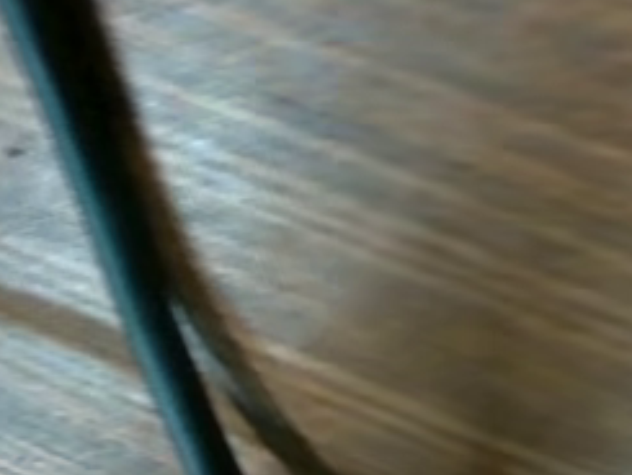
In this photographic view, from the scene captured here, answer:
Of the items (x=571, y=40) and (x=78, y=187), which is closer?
(x=571, y=40)

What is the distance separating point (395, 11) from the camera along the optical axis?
0.066 meters

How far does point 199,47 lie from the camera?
0.074 m

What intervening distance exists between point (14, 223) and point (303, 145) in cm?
3.8

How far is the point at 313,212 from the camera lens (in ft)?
0.257

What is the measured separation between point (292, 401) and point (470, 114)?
0.040 metres

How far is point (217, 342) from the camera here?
3.60 inches

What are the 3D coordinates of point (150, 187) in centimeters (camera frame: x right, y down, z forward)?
(-1.6, -0.5, 8.4)

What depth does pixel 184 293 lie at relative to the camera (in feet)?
0.294

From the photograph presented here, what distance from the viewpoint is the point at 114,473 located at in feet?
0.364

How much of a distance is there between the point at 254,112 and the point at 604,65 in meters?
0.030

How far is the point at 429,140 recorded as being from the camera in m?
0.070

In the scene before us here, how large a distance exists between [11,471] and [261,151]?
0.071 meters

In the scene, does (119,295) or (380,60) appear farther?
(119,295)

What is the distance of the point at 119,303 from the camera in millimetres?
89

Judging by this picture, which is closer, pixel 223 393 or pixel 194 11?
pixel 194 11

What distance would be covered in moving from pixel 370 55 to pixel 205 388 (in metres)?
0.045

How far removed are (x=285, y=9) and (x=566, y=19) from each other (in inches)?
0.88

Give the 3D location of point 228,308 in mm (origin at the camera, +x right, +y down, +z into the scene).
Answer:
(-9, 7, 88)

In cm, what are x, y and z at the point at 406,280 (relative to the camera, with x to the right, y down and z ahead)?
(0.9, 0.4, 7.8)

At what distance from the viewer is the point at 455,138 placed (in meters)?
0.069
